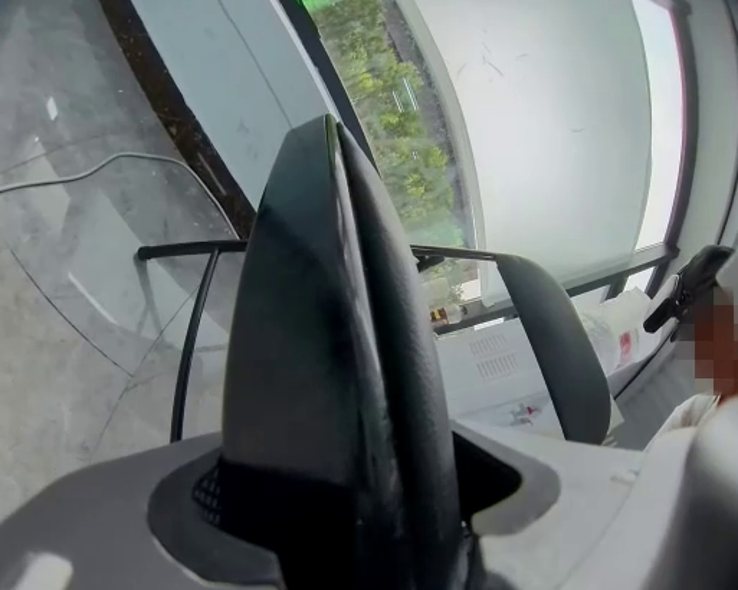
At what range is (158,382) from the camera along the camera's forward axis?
0.835 feet

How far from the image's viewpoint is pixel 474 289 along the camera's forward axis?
3.731ft

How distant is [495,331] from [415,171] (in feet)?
2.12

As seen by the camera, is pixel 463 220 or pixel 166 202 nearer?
pixel 166 202

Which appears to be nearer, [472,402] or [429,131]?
[472,402]

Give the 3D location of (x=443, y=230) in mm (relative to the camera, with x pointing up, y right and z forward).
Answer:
(284, 329, 930)

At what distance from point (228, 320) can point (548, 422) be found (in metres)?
0.92

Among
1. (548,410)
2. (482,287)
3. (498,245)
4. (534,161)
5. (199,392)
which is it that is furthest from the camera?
(482,287)

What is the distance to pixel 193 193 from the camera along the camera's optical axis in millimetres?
419

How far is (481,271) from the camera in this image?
101.5 centimetres

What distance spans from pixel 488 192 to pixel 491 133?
0.23 metres

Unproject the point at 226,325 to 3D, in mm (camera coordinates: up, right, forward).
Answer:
(-68, -334, 449)

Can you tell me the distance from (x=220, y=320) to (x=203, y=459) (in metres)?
0.47

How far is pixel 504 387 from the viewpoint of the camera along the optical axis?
50.1cm

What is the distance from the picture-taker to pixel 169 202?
1.141ft

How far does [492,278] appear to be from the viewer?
103.8 cm

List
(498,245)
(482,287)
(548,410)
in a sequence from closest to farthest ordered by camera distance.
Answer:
(548,410)
(498,245)
(482,287)

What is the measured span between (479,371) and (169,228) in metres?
0.84

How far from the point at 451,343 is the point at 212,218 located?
2.544 ft

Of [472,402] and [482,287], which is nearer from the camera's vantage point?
[472,402]

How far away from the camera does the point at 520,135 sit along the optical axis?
64.4 cm

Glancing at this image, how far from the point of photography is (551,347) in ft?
1.09

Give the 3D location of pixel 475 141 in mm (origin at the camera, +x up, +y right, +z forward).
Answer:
(569, 393, 685)
